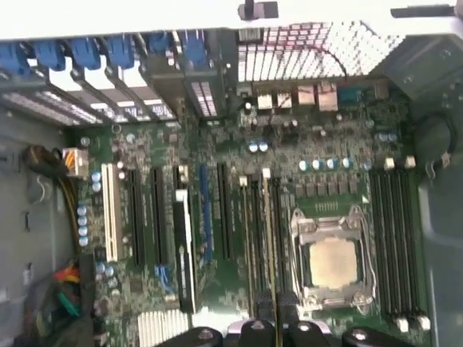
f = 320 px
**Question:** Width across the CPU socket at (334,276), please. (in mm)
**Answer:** Somewhere near 74 millimeters.

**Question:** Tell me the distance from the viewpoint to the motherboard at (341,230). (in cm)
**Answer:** 29.5 centimeters, roughly.

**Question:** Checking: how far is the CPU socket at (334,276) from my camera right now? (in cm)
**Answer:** Close to 29.1 centimeters.

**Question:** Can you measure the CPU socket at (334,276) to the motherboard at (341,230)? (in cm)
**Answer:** Just about 4.3 centimeters.

